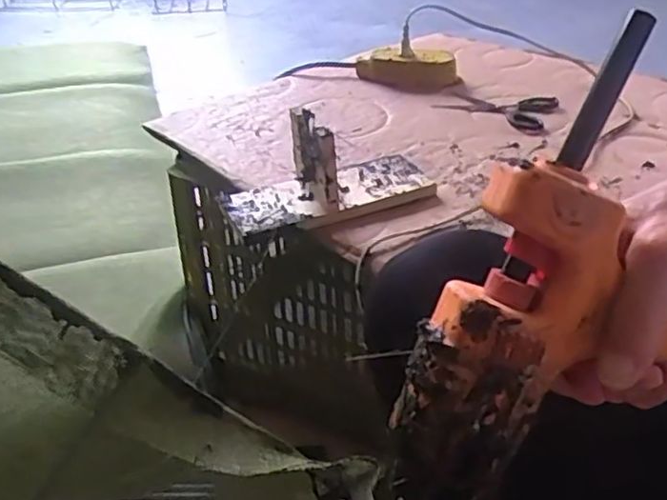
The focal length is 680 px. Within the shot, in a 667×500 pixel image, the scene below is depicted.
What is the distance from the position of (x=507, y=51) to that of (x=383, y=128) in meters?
0.331

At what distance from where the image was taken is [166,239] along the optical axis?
115.0 centimetres

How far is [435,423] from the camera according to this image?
26.1 cm

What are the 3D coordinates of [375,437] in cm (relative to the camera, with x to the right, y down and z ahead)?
(5.1, 22.5, 82.0)

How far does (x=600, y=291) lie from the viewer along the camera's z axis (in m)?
0.262

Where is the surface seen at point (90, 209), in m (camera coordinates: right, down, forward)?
(-0.428, -0.073, 1.236)

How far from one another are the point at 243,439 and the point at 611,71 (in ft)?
0.807

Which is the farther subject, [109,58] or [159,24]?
[159,24]

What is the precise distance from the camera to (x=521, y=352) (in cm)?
25.4

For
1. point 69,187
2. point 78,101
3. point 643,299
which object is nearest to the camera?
point 643,299

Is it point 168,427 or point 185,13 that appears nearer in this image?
point 168,427

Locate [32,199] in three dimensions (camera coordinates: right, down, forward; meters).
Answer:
(-0.542, -0.092, 1.272)

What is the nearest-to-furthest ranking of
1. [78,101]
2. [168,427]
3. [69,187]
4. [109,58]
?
[168,427] < [69,187] < [78,101] < [109,58]

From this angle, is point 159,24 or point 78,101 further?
point 159,24

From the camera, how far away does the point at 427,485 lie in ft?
0.868

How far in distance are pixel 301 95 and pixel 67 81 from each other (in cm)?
108.2

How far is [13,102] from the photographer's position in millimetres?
1620

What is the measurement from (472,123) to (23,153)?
3.377 feet

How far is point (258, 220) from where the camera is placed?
63.1cm

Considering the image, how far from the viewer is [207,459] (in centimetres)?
33.8

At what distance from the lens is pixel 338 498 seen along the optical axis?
0.369 meters

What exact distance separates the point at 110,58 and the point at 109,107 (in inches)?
13.22

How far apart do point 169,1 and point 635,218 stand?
2.513 m
